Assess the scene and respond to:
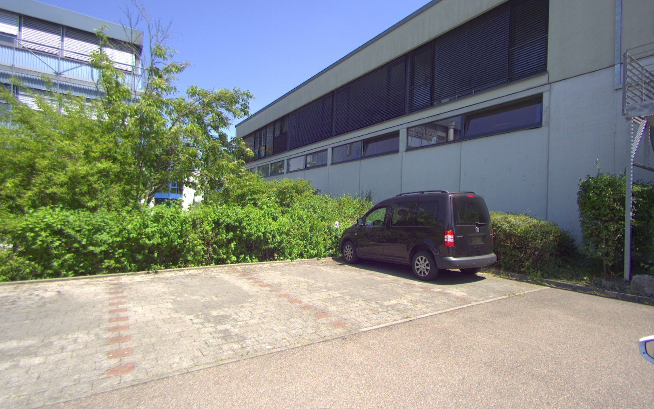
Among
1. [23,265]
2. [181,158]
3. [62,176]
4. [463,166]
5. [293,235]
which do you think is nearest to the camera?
[23,265]

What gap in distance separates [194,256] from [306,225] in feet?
10.8

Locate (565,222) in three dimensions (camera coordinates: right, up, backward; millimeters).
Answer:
(6414, -393, -9099)

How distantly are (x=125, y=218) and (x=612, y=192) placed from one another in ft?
32.9

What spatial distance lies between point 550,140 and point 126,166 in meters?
11.6

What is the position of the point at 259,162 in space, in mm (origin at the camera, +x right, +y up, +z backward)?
(-5816, 3535, -27782)

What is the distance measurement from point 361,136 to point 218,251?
1033 cm

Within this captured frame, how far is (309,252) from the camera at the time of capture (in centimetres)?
987

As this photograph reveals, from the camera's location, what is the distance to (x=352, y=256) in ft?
30.0

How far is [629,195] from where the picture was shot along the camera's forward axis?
6.61 m

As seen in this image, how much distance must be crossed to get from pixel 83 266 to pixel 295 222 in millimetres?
5168

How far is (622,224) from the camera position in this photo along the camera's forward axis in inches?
252

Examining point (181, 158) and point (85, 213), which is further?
point (181, 158)

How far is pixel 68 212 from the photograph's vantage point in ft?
23.6

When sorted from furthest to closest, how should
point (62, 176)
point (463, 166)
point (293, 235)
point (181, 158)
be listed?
point (463, 166), point (181, 158), point (293, 235), point (62, 176)

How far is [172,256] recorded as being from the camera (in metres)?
8.29

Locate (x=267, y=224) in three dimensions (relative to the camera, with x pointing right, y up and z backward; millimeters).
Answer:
(-1663, -451, -9030)

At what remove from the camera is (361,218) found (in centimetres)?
891

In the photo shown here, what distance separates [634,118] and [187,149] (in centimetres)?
1100

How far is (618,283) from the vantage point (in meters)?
6.18

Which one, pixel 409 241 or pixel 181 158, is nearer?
pixel 409 241

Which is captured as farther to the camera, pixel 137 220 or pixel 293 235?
pixel 293 235

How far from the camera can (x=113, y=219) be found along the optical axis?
719 cm
